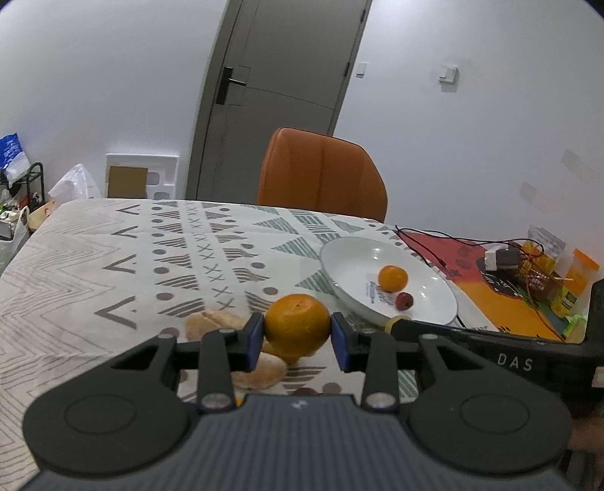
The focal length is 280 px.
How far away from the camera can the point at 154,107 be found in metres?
1.293

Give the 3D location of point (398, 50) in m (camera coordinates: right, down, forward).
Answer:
(0.549, -1.118, 1.186)

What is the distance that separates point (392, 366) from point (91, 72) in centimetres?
183.7

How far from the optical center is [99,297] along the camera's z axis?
9.04 inches

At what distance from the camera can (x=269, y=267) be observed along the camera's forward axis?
1.203 feet

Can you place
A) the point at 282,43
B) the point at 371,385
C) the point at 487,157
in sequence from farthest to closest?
the point at 282,43 → the point at 487,157 → the point at 371,385

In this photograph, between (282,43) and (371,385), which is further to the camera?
(282,43)

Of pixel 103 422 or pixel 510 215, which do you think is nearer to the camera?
pixel 103 422

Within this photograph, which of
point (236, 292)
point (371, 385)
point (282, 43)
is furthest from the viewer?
point (282, 43)

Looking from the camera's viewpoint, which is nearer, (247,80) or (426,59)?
(426,59)

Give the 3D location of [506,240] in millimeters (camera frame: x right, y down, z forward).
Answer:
(667, -36, 720)

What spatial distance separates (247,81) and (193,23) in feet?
1.679

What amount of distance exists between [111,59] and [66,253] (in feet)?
4.955

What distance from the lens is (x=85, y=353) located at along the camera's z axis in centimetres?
17.3

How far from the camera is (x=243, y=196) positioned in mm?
1787

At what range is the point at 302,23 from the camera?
1.309 metres

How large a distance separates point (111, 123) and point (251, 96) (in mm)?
854

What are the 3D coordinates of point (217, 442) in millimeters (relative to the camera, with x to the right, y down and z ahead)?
(-16, 38, 45)

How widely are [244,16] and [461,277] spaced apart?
169.2 cm

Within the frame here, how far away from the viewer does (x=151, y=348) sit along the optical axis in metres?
0.084

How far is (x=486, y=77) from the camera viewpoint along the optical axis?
76.4 centimetres

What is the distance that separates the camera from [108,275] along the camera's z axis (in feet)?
0.858

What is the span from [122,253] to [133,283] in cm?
6.8
